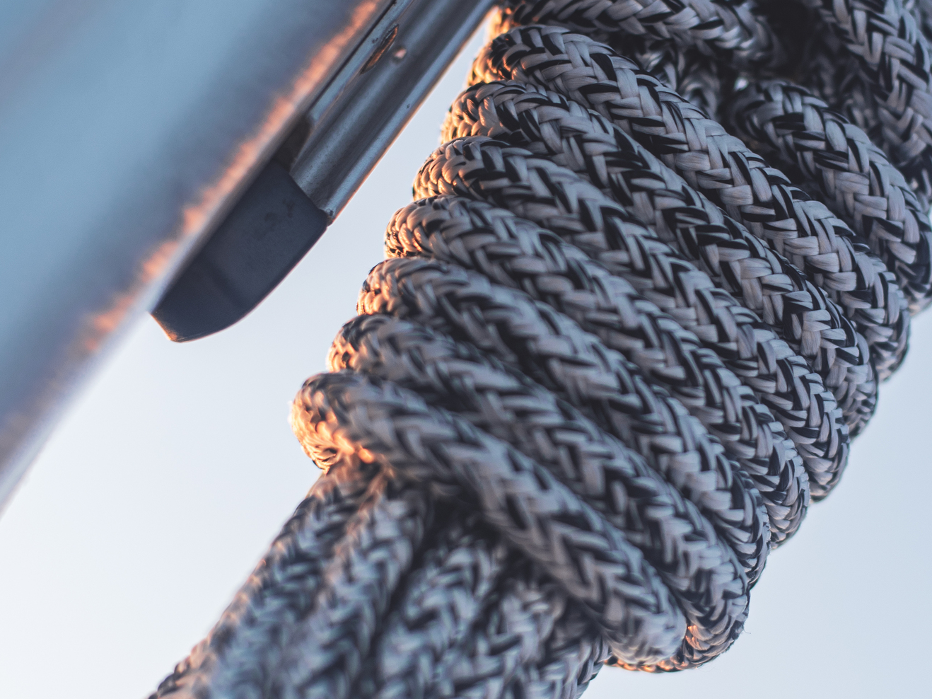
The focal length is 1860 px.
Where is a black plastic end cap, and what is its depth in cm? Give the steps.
Pixel: (241, 255)
Opposite edges: (170, 338), (302, 190)
Apparent size = √((302 − 170)² + (338 − 190)²) = 198 px
Real size ≈ 2.6 cm
Distance = focal length × real size ÷ apparent size = 1860 × 2.6 ÷ 198 = 24.4 cm
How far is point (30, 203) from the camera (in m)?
0.192
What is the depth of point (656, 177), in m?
0.256
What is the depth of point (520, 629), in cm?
24.0
